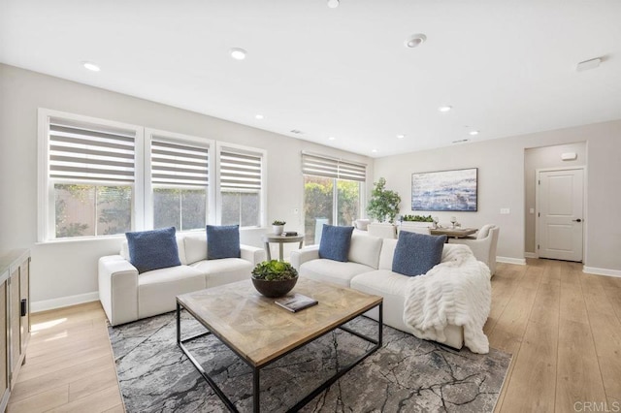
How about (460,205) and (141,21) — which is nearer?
(141,21)

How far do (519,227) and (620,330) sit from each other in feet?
10.4

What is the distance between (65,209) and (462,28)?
4.46 metres

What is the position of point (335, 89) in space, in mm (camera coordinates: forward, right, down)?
(3215, 304, -1438)

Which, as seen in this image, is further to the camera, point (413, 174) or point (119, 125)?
point (413, 174)

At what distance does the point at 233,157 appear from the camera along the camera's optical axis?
14.9ft

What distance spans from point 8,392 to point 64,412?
1.00 feet

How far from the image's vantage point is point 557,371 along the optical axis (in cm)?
191

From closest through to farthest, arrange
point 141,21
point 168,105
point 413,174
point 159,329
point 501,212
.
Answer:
point 141,21 < point 159,329 < point 168,105 < point 501,212 < point 413,174

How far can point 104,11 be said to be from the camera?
6.28 ft

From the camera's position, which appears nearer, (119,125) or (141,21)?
(141,21)

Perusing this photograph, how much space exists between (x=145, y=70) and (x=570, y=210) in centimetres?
799

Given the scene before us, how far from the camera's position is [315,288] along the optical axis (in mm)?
2346

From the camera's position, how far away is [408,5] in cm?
183

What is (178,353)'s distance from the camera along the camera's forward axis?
2121 millimetres

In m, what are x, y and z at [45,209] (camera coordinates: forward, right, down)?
(2.88, -2.93, 0.04)

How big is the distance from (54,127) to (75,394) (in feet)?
9.32

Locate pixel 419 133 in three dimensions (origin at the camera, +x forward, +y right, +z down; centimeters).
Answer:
(515, 215, -144)

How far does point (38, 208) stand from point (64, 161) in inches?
23.3

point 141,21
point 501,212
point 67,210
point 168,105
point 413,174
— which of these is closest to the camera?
point 141,21

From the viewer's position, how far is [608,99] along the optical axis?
349cm

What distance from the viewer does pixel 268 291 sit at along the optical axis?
2053 mm

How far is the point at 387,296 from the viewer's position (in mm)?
2523
